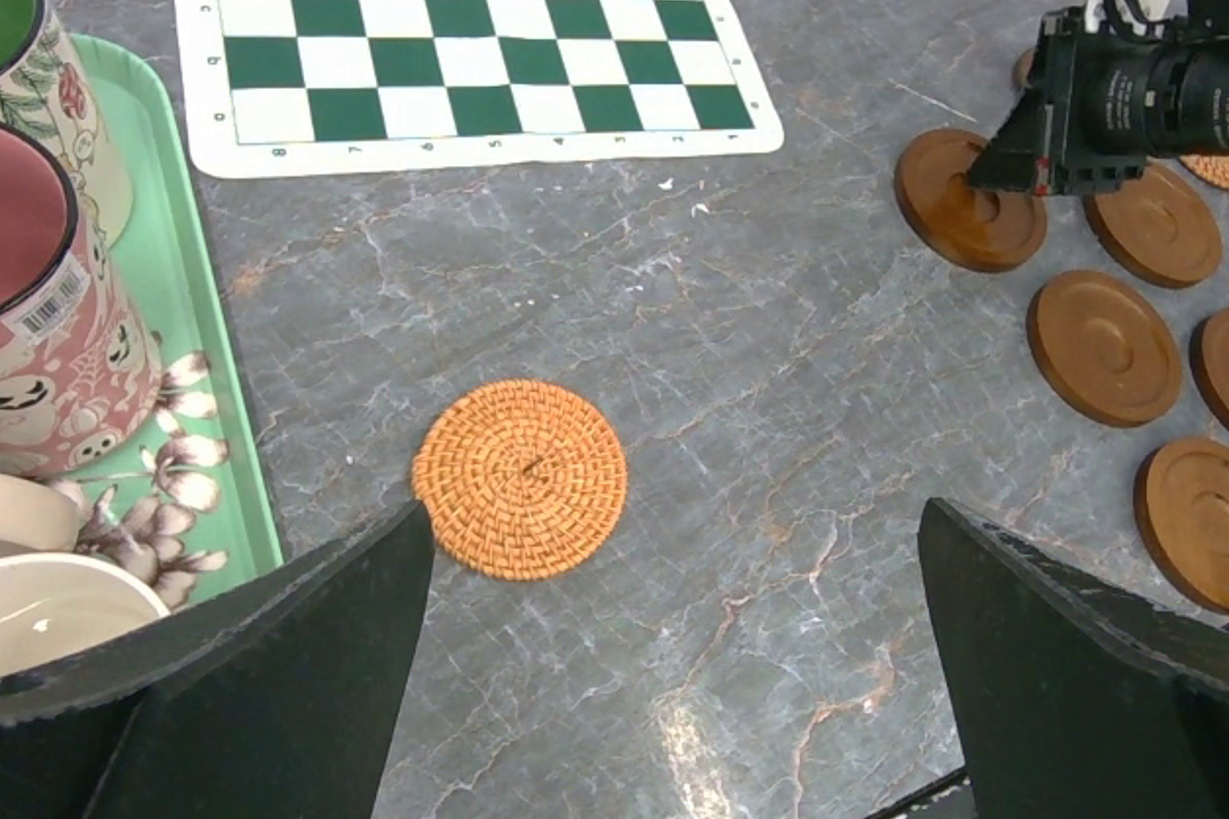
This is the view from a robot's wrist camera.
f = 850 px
The woven coaster at (518,467) — how wide is it in reality, in metres? Answer in JSON.
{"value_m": 0.096}
Which one is deeper in the image, the woven coaster at (518,467) or the dark wooden coaster at (981,228)? Answer in JSON.
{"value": "dark wooden coaster"}
